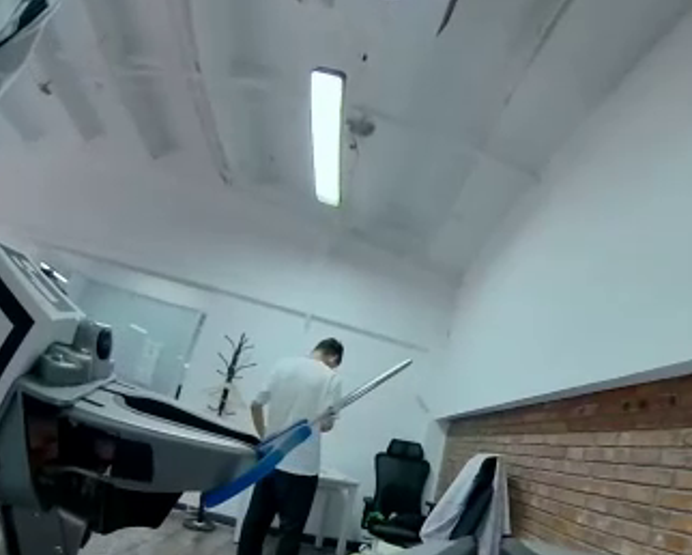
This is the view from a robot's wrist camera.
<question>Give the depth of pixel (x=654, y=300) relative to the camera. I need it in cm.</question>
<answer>65.6</answer>
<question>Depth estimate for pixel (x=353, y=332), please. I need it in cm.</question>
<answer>364.4</answer>
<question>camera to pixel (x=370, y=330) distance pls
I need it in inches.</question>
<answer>143.6</answer>
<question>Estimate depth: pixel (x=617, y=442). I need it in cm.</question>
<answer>71.2</answer>
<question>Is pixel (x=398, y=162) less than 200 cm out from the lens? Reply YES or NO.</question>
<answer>NO</answer>
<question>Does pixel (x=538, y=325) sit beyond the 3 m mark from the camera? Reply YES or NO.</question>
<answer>NO</answer>
